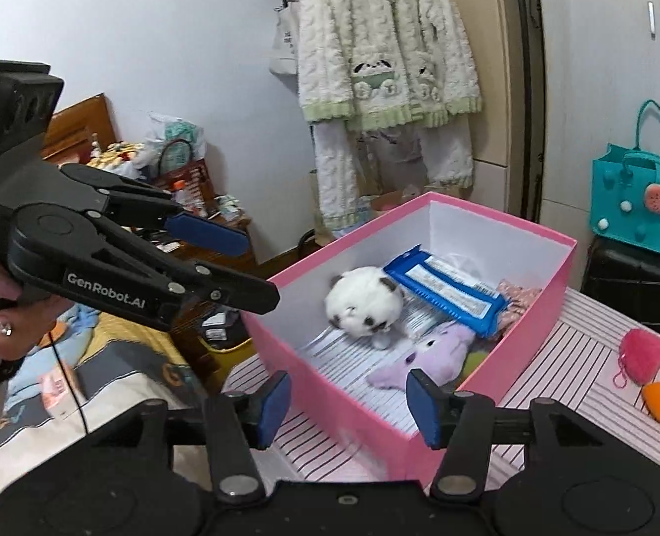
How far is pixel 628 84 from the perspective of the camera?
0.62 m

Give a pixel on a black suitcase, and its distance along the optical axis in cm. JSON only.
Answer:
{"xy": [644, 290], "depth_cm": 64.3}

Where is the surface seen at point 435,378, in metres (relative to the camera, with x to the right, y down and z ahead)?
(0.091, 0.094, 0.297)

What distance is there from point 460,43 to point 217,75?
2.952ft

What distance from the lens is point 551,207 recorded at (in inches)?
38.54

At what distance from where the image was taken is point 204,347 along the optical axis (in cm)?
113.6

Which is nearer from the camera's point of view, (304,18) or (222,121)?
(304,18)

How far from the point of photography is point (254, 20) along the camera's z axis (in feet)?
4.04

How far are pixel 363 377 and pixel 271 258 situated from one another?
1430 millimetres

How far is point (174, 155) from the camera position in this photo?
1.20 meters

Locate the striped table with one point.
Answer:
(648, 449)

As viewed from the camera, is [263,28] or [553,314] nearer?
[553,314]

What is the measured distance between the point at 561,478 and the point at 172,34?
153.1 cm

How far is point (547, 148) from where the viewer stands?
2.969 feet

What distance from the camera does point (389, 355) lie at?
387 millimetres

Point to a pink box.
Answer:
(540, 330)

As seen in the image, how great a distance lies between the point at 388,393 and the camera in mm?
345

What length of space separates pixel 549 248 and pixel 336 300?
24.1 centimetres

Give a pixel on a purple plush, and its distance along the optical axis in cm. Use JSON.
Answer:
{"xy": [430, 355], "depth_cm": 30.8}

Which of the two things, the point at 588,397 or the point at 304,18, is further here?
the point at 304,18

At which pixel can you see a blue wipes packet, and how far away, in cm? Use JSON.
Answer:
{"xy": [445, 290], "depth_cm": 36.4}

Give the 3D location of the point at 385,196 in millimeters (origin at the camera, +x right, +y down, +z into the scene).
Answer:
(204, -265, 1336)

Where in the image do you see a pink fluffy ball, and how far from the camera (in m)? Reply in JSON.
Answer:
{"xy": [642, 353], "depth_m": 0.276}
